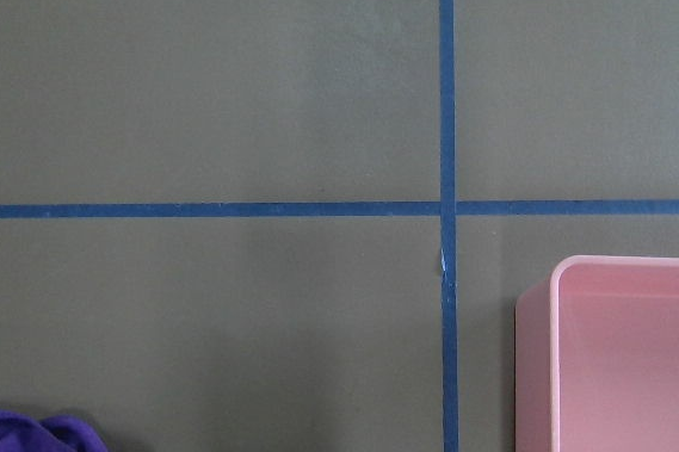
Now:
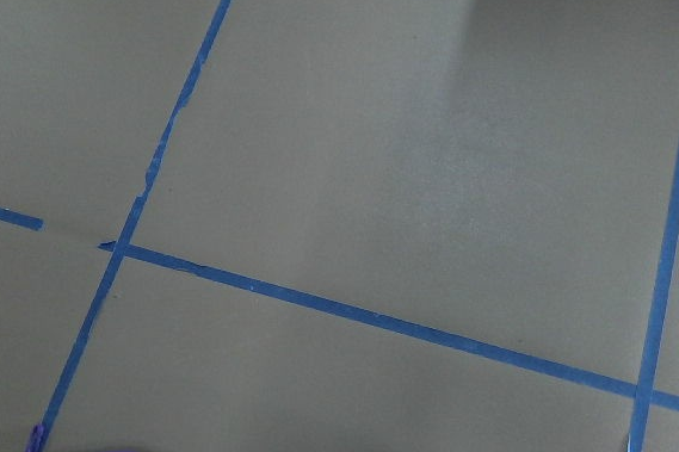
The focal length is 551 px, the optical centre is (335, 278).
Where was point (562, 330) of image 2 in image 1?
[361, 169]
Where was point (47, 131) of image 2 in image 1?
out of view
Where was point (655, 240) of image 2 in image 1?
[433, 54]
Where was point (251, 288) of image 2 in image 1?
[46, 214]
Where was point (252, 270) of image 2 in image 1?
[42, 195]
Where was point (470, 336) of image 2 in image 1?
[274, 200]
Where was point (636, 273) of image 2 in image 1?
[420, 92]
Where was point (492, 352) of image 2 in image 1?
[298, 209]
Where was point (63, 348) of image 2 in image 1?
out of view
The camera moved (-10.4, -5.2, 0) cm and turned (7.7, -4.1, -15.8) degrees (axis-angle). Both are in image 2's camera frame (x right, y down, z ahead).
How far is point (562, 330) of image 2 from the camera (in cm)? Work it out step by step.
In image 1: (361, 169)
Lens distortion: small
With the camera's turn undone = (361, 169) rotated by (-7.7, 4.1, 15.8) degrees = (418, 259)
Parallax in x = 418 - 562 = -144 px
Pixels from centre = 418 - 335 = 83 px
Depth = (focal length * move right - pixels from centre * move ahead) / parallax = (551 * (-10.4) - 83 * 0) / (-144) = (-5730.4 - 0) / (-144) = -5730.4 / (-144) = 39.8 cm
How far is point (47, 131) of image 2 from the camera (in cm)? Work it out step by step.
In image 1: out of view, so can't triangulate
Estimated depth ≈ 47.3 cm
